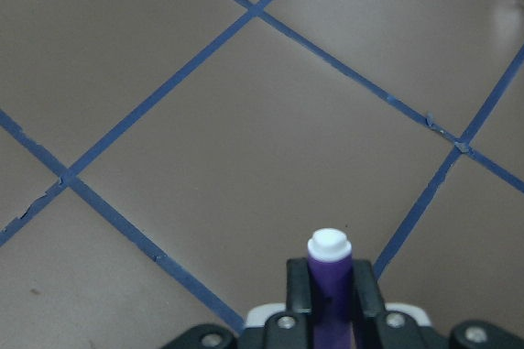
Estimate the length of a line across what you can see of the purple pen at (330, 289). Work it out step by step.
Real span ≈ 1.2 cm
Edge pixels: (313, 289), (351, 289)
Apparent span = 351 − 313 = 38 px
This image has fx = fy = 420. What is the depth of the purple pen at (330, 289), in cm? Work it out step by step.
Depth = focal length × real span ÷ apparent span = 420 × 1.2 ÷ 38 = 13.3 cm
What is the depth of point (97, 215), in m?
0.338
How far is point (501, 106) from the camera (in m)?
0.414
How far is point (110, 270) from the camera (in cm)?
32.1
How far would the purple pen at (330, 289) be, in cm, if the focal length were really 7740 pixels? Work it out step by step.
Depth = focal length × real span ÷ apparent span = 7740 × 1.2 ÷ 38 = 244.4 cm
